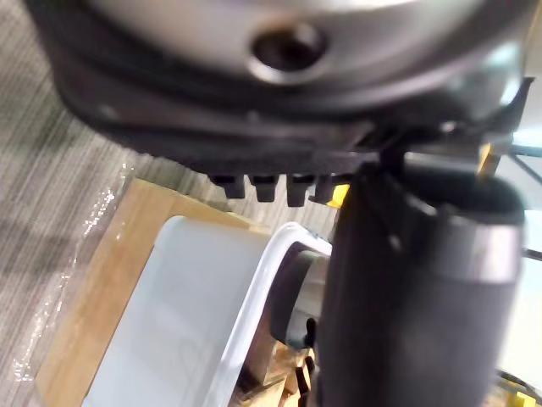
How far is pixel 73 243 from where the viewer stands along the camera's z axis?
0.602 m

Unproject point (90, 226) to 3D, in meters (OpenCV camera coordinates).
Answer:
(-0.461, 0.024, 0.610)

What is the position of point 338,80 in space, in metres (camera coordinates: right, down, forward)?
(0.010, -0.024, 0.045)

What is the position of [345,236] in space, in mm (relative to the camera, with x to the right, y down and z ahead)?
(15, 5, 60)

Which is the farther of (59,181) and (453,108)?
(59,181)

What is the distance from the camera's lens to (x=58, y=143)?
0.522m

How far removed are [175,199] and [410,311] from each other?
535mm

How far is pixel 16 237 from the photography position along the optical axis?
512 millimetres

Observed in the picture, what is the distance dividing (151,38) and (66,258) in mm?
752

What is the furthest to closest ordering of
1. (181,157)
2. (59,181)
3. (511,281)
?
(59,181), (181,157), (511,281)

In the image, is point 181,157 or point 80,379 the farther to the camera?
point 80,379

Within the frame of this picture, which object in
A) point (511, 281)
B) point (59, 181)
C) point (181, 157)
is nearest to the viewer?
point (511, 281)

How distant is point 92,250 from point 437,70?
0.767 meters

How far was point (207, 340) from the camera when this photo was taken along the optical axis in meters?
0.376

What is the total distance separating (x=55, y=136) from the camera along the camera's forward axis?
0.513m

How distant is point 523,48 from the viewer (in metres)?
0.043

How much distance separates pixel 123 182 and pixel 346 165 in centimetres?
68.5

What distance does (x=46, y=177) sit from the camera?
0.523 m

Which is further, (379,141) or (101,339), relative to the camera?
(101,339)

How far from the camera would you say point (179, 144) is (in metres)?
0.058

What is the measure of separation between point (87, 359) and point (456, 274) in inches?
30.34

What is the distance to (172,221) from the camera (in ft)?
1.653

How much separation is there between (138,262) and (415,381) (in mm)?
594
